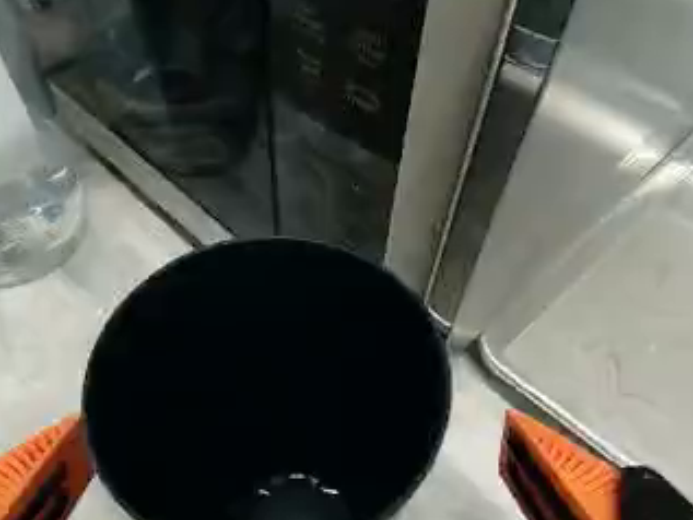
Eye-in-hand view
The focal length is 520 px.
camera distance the spot at (635, 355) minus the spot at (14, 167)	11.0 cm.
sensor-to-spot at (667, 335) distance	33.8 cm.
the spot at (401, 143) camera range	16.3 cm.
camera proximity the spot at (14, 514) vs the spot at (57, 261)	The spot at (14, 514).
